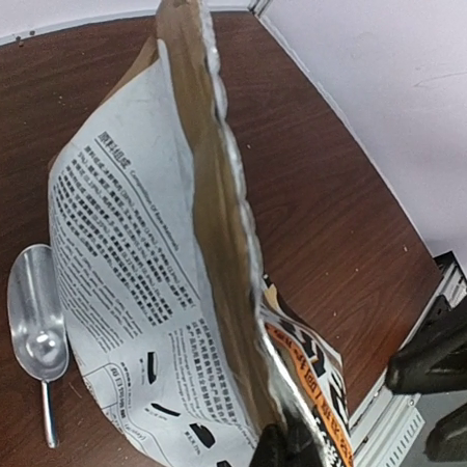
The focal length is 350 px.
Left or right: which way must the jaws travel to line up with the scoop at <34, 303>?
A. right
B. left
B. left

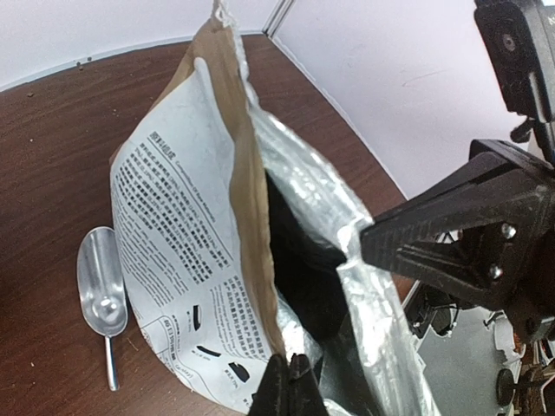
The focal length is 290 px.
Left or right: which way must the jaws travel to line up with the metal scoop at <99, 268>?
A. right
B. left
B. left

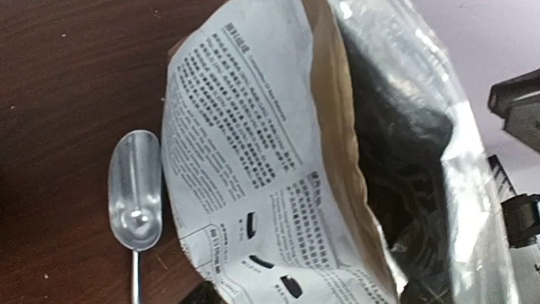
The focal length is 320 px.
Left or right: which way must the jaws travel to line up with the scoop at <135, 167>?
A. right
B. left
B. left

